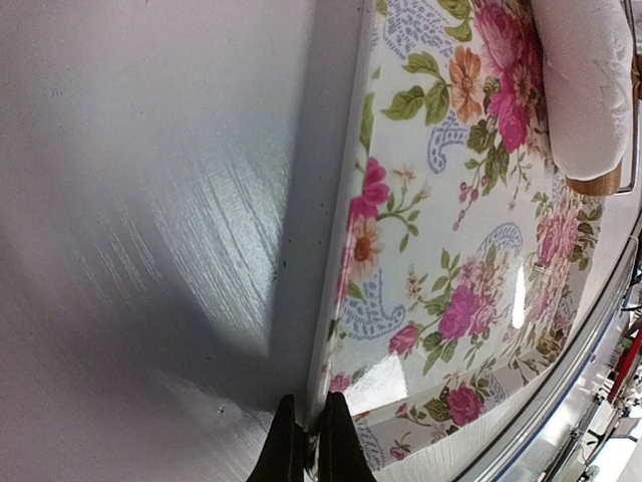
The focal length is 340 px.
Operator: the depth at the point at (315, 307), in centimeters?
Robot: ~9.3 centimeters
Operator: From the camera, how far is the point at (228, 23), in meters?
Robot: ~0.063 meters
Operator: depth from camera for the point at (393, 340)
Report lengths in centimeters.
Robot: ~10.9 centimeters
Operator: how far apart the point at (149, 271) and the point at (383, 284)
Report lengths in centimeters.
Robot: ~6.4 centimeters
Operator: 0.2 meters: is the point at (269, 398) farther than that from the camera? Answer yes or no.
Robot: no
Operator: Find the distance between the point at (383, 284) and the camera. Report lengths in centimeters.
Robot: ~9.9 centimeters
